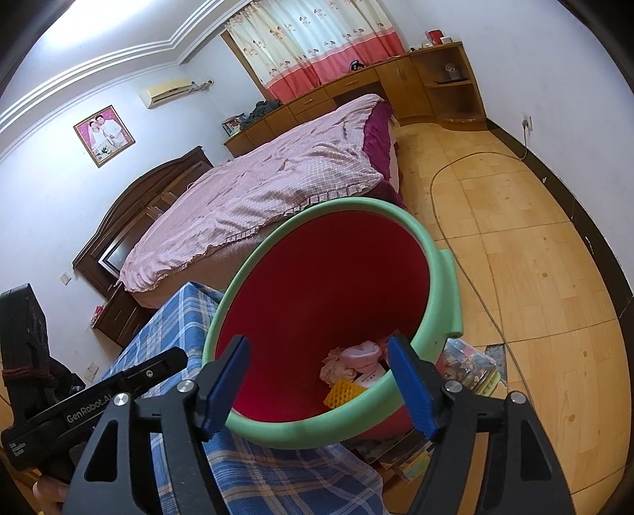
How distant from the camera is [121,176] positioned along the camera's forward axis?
1.727 m

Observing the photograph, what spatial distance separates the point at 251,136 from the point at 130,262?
2.311 metres

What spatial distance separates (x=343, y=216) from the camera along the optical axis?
0.866 ft

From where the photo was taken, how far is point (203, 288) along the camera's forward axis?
0.466 metres

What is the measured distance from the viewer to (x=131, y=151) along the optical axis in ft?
5.921

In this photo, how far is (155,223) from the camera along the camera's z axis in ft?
6.115

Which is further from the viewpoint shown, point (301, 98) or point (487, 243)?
point (301, 98)

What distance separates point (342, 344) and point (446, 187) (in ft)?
3.928

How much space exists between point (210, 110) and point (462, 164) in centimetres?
346.8

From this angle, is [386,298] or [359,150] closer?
[386,298]

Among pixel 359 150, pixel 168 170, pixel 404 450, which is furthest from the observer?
pixel 168 170

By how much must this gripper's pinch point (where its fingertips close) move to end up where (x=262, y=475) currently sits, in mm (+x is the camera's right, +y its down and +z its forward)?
(-51, 140, 27)

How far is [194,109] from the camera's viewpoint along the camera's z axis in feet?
8.305

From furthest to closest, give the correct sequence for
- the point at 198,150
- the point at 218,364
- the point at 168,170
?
the point at 198,150 → the point at 168,170 → the point at 218,364

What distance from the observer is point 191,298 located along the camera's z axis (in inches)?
15.75

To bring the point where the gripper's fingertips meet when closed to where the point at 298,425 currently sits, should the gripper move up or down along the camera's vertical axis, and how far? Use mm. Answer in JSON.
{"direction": "down", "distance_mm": 48}

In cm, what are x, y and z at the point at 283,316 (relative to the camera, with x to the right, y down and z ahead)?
(-4.7, 5.6, 32.7)

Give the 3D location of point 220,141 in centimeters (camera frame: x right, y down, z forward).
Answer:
(-142.5, -195.9, 296.0)

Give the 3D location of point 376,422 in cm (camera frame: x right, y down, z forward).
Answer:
(3.3, 8.3, 11.6)

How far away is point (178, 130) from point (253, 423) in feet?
11.262

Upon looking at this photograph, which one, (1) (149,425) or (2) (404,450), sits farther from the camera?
(2) (404,450)

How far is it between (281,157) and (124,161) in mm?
2062

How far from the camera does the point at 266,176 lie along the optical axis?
994 millimetres

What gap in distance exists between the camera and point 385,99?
211.6 centimetres

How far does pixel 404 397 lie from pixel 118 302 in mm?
2085

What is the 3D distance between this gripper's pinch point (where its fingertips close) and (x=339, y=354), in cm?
27.8

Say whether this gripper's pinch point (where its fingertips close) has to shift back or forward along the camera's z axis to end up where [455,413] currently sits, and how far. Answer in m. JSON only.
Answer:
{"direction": "back", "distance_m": 0.069}
